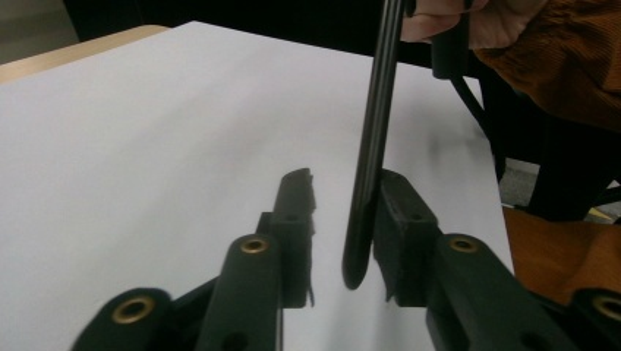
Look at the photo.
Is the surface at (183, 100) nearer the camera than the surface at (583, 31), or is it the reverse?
the surface at (583, 31)
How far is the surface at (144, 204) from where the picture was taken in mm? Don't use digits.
two hundred twenty-one millimetres
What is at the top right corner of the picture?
A person's hand and brown sleeve
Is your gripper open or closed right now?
Partly open
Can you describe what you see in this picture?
A person in a brown garment holds a long, thin dark rod down between two black gripper fingers, above a table covered with a white sheet.
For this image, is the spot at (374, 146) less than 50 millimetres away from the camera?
no
